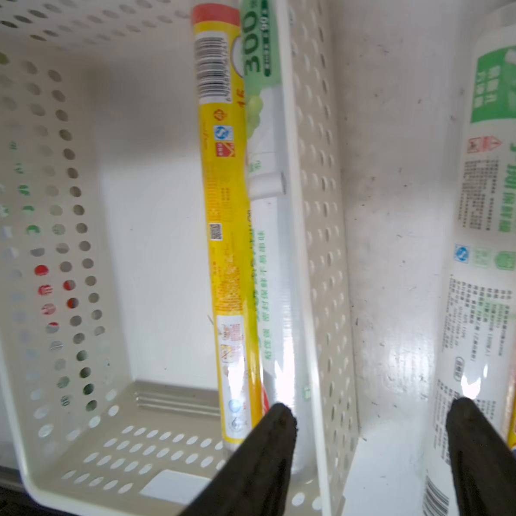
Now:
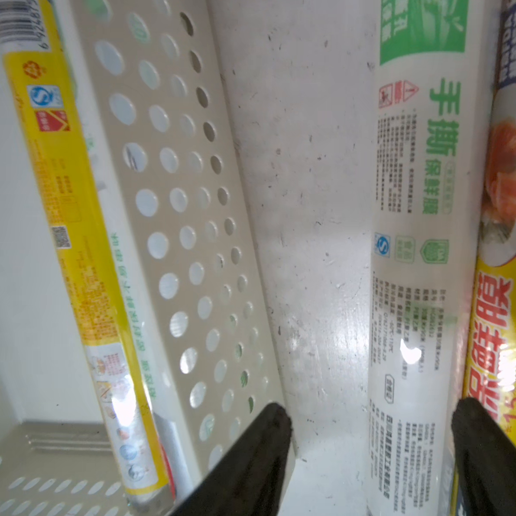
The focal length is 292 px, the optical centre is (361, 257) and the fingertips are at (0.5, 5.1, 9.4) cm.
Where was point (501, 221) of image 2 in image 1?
out of view
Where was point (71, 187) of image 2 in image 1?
[229, 196]
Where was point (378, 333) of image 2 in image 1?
[452, 323]
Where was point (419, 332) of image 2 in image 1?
[488, 323]
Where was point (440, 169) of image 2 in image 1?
[514, 199]
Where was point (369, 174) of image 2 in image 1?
[446, 200]
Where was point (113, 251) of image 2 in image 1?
[257, 244]
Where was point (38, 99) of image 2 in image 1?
[219, 134]
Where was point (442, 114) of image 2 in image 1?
out of view
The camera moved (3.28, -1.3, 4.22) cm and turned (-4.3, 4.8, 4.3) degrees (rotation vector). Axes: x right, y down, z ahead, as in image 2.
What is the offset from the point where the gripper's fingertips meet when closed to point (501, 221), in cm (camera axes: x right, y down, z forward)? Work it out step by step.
Match in image 1: out of view, so can't triangulate
Depth ≈ 12.2 cm
Right of the camera = (x − centre x) × depth ÷ focal length = (501 − 361) × 12.2 ÷ 292 = 5.8 cm
Down from the camera = (y − centre y) × depth ÷ focal length = (221 − 257) × 12.2 ÷ 292 = -1.5 cm
Offset = (right, down, depth) − fingertips = (5.8, -1.5, 12.2) − (0.5, 5.1, 9.4) = (5.3, -6.6, 2.8) cm
Is that point where the fingertips would close? no
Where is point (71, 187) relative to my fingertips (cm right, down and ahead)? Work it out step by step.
Match in image 1: (229, 196)
Lens distortion: small
Without the rotation = (229, 196) rotated by (4.3, -4.8, -4.3) degrees = (190, 181)
Parallax in x = 190 − 71 = 119 px
Pixels from centre = 190 − 361 = -171 px
Depth = (focal length × move right − pixels from centre × move ahead) ÷ parallax = (292 × 3.28 − (-171) × 4.22) ÷ 119 = (957.76 − (-721.62)) ÷ 119 = 1679.38 ÷ 119 = 14.1 cm
Right of the camera ≈ -14.1 cm
Down from the camera ≈ -3.1 cm
Offset = (right, down, depth) − fingertips = (-14.1, -3.1, 14.1) − (0.5, 5.1, 9.4) = (-14.6, -8.2, 4.7) cm
Is that point where the fingertips would close? no
